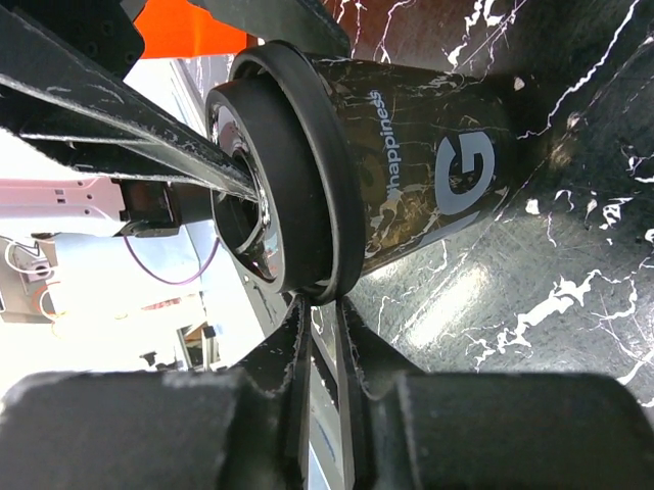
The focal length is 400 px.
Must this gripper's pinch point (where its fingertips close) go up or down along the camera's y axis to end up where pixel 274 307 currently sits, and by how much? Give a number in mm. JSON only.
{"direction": "down", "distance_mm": 53}

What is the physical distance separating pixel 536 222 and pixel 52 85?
16.9 centimetres

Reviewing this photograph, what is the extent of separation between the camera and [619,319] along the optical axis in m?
0.142

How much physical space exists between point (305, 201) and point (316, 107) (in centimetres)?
2.4

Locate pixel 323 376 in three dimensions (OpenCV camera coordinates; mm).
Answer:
(-8, 130, 408)

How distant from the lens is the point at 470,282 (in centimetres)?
20.2

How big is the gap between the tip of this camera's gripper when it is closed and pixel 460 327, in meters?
0.100

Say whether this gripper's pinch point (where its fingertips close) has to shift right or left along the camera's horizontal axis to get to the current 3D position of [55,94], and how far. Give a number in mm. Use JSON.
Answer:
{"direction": "left", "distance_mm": 68}

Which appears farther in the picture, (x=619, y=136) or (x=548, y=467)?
(x=619, y=136)

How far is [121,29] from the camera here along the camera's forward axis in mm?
149

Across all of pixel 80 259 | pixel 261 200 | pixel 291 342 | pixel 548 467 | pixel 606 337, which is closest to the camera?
pixel 548 467

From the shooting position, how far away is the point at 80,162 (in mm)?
147

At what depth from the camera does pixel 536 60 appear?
147 mm

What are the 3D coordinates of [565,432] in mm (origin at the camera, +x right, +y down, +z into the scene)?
(18, 14, 30)

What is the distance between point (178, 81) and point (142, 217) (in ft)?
1.055

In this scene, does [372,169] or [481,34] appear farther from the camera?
[481,34]

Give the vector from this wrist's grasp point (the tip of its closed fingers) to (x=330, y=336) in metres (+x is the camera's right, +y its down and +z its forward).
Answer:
(0.001, 0.061, 0.220)

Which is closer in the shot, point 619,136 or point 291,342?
point 291,342

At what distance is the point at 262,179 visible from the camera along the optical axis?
0.108m

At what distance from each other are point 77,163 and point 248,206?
64 mm

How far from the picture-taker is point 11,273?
2.745 ft

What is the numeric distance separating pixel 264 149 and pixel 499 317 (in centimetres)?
14.3

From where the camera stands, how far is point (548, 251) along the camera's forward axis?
161 mm

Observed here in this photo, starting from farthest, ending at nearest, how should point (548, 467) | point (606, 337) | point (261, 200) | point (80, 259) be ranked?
point (80, 259) → point (606, 337) → point (261, 200) → point (548, 467)

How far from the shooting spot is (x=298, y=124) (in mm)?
108

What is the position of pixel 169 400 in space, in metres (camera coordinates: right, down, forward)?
(-0.016, 0.015, 0.038)

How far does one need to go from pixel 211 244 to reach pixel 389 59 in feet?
1.982
